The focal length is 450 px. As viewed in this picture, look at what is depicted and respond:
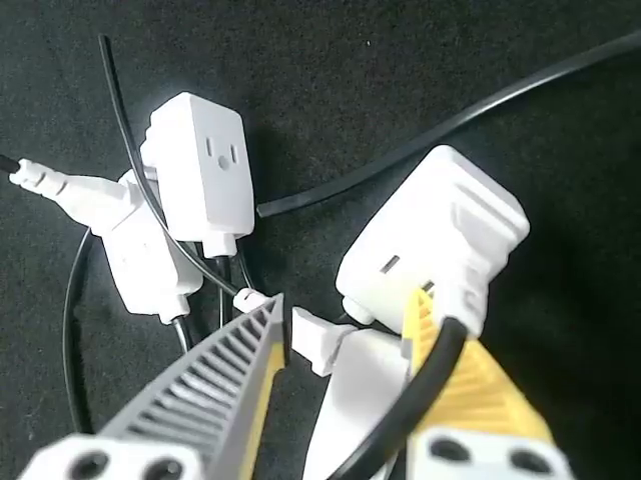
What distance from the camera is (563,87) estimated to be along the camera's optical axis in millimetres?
139

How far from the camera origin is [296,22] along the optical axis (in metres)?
0.19

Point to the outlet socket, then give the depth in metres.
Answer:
(201, 165), 0.147 metres

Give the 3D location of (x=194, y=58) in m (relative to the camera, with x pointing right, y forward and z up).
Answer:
(-0.053, 0.210, 0.081)

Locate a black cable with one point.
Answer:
(436,365)

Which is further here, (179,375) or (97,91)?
(97,91)

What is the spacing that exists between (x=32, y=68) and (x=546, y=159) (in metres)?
0.28

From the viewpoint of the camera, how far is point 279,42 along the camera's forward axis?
190mm

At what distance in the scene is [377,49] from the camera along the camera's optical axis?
0.17 metres

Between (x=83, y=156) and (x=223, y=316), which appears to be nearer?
(x=223, y=316)

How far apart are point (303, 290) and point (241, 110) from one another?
8.2 centimetres

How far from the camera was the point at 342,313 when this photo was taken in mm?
157

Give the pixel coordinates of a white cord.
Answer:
[50, 184]

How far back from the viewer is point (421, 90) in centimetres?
15.9

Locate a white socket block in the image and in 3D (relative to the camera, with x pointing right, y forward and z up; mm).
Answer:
(431, 235), at (32, 121, 0)

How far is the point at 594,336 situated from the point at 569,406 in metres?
0.02

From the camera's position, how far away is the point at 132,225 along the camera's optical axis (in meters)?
0.18

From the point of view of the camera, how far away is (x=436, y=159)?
0.13 m

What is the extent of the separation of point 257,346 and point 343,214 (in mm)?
75

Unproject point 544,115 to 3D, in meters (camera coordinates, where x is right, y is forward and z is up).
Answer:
(0.072, 0.140, 0.037)

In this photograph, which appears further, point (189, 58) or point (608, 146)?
point (189, 58)
